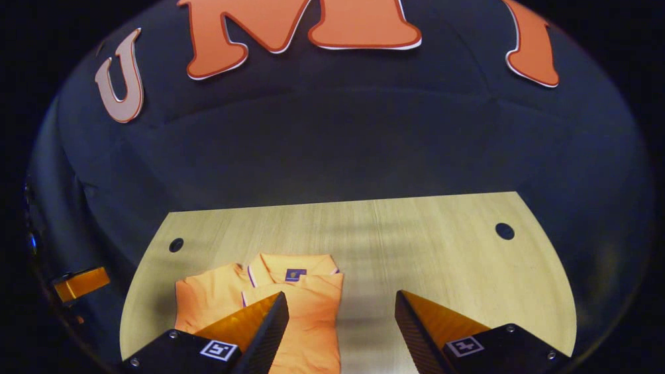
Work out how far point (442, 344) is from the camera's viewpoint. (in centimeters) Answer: 6.1 centimeters
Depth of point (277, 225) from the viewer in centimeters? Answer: 47.5 centimeters
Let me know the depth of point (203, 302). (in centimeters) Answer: 30.7 centimeters
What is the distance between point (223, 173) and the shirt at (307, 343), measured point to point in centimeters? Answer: 42.2 centimeters
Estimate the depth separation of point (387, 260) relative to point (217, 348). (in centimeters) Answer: 30.6 centimeters
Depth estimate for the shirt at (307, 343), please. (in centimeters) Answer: 24.1 centimeters
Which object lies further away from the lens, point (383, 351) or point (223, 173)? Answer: point (223, 173)
